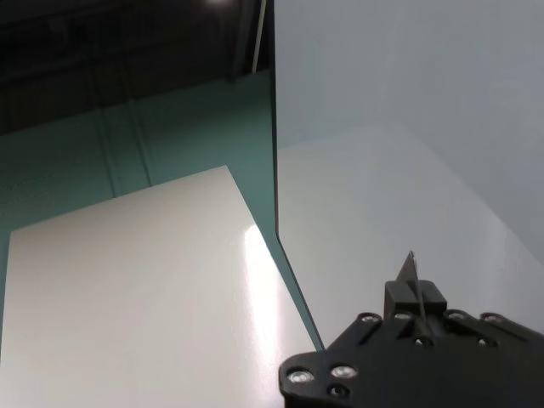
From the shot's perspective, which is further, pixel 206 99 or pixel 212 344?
pixel 206 99

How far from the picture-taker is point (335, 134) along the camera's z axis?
51.2cm

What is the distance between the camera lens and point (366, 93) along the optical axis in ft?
1.354

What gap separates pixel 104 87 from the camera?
2207mm

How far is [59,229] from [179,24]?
104.7 centimetres

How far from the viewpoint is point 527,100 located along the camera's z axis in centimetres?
24.0

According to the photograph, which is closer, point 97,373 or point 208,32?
point 97,373

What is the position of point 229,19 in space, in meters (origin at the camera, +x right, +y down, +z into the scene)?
(-0.211, -0.799, 2.153)

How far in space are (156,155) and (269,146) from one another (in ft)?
1.479

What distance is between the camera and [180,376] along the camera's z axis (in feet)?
4.503

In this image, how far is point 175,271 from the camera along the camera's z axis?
63.38 inches

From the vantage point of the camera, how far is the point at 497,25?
246 mm

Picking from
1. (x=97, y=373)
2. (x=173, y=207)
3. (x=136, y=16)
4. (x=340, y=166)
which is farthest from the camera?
(x=136, y=16)

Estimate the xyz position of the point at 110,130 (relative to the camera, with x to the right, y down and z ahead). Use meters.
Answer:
(-0.699, -0.334, 2.143)

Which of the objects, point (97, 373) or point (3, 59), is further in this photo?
point (3, 59)

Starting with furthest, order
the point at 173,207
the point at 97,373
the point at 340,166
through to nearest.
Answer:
the point at 173,207 → the point at 97,373 → the point at 340,166

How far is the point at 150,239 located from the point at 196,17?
3.587ft

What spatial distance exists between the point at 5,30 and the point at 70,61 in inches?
10.34

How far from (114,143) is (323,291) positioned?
156.1 centimetres

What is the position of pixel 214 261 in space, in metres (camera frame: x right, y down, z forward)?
(-0.207, 0.160, 1.634)

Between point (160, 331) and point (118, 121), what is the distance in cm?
106.5

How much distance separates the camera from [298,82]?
1.911 feet

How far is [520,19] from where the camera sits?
23.0 centimetres
